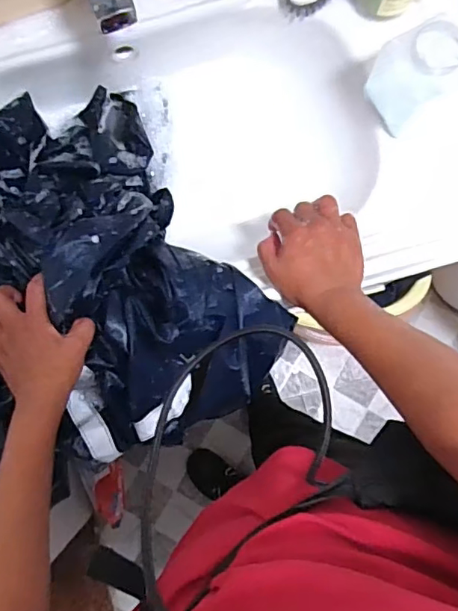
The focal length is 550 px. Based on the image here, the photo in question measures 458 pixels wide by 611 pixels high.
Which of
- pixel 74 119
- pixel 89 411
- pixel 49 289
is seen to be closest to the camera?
pixel 49 289

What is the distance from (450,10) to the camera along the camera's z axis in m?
0.63

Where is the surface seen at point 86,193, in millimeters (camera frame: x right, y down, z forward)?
(-159, -125, 603)

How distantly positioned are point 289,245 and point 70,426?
30.3 centimetres

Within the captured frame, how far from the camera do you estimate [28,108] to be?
69.7 cm

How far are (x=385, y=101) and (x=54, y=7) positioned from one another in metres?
0.39

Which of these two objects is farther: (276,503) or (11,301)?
(11,301)

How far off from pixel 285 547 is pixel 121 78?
24.47 inches

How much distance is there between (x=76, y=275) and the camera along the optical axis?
1.699 feet

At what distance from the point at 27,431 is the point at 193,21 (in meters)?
0.51

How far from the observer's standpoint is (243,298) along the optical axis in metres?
0.55

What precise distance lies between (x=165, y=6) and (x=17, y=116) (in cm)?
22.6

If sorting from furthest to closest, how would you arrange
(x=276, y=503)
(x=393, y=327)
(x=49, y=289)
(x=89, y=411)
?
(x=89, y=411) → (x=49, y=289) → (x=393, y=327) → (x=276, y=503)

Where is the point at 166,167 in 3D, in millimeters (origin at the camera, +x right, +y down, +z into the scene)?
(-86, -187, 745)

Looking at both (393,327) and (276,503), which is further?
(393,327)

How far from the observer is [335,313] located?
508mm

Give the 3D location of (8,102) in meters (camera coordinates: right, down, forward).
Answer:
(-0.279, -0.256, 0.685)

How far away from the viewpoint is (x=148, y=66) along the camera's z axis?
72.7cm

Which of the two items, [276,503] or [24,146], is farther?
[24,146]

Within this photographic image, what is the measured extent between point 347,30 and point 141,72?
0.878 ft

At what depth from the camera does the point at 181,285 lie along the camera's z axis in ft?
1.78

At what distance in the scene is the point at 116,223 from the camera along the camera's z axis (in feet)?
1.82

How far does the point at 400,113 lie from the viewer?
2.011 feet
